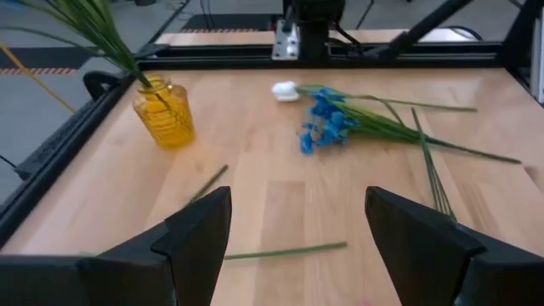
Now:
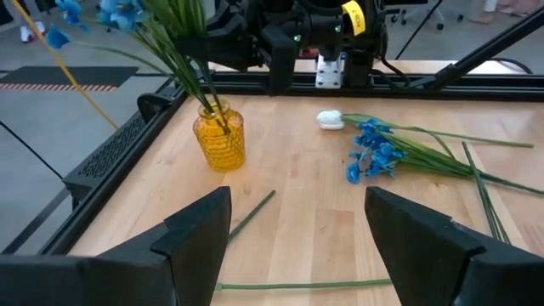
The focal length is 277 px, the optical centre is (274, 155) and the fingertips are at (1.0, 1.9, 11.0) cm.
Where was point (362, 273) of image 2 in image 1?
[310, 239]
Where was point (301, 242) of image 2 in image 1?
[252, 214]
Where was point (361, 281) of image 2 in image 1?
[309, 247]
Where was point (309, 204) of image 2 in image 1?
[262, 176]
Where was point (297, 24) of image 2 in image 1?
out of view
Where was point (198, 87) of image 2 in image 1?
[135, 63]
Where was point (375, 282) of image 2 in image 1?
[322, 248]
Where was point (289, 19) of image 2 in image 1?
out of view
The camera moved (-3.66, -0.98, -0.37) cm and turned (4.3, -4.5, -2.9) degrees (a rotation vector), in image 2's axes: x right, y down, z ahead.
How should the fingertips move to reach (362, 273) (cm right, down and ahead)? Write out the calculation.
Same point in image 1: (310, 239)
Lens distortion: small
Corrected for the turn = (310, 239) rotated by (-4.3, 4.5, 2.9) degrees = (329, 266)
Parallax in x = 329 − 362 = -33 px
Pixels from centre = 329 − 274 = 55 px
Depth = (focal length × move right − pixels from centre × move ahead) / parallax = (277 × (-3.66) − 55 × (-0.37)) / (-33) = (-1013.82 − (-20.35)) / (-33) = -993.47 / (-33) = 30.1 cm
Right of the camera ≈ 9.7 cm
Down from the camera ≈ 12.9 cm
From the fingertips = (right, down, depth) − fingertips = (9.7, 12.9, 30.1) − (1.0, 1.9, 11.0) = (8.7, 11.0, 19.1) cm
Between the fingers? no
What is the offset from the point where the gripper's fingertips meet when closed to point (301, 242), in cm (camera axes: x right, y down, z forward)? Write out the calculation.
Same point in image 1: (252, 214)
Lens distortion: small
Corrected for the turn = (252, 214) rotated by (-4.3, 4.5, 2.9) degrees = (270, 235)
Parallax in x = 270 − 301 = -31 px
Pixels from centre = 270 − 274 = -4 px
Depth = (focal length × move right − pixels from centre × move ahead) / parallax = (277 × (-3.66) − (-4) × (-0.37)) / (-31) = (-1013.82 − 1.48) / (-31) = -1015.3 / (-31) = 32.8 cm
Right of the camera = (x − centre x) × depth / focal length = (301 − 274) × 32.8 / 277 = 3.2 cm
Down from the camera = (y − centre y) × depth / focal length = (242 − 155) × 32.8 / 277 = 10.3 cm
From the fingertips = (right, down, depth) − fingertips = (3.2, 10.3, 32.8) − (1.0, 1.9, 11.0) = (2.2, 8.4, 21.8) cm
Between the fingers? no
